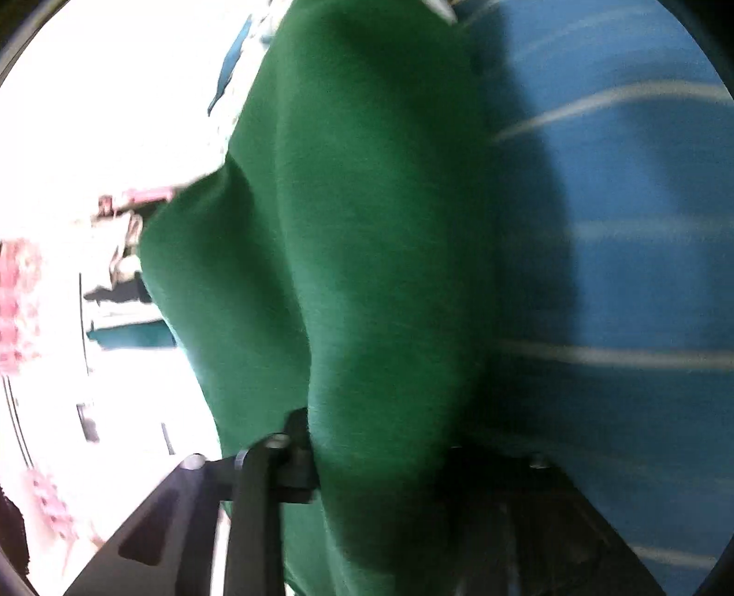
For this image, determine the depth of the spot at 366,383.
I'd say 71 mm.
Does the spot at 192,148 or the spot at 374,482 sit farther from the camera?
The spot at 192,148 lies farther out.
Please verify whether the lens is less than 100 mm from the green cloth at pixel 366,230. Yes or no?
yes
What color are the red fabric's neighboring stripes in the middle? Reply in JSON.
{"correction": "the fabric in the middle is green, not red", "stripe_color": "pale, whitish"}
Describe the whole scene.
A wrist or gripper camera looks closely at green fabric held at the bottom by dark jaws. To the right is a blue surface with pale stripes. On the left, the background is very bright, with what looks like a stack of folded fabrics and something pink.
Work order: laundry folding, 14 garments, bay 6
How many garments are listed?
14 garments
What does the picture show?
A green piece of fabric is between the dark jaws of a gripper, beside a blue surface with pale stripes.
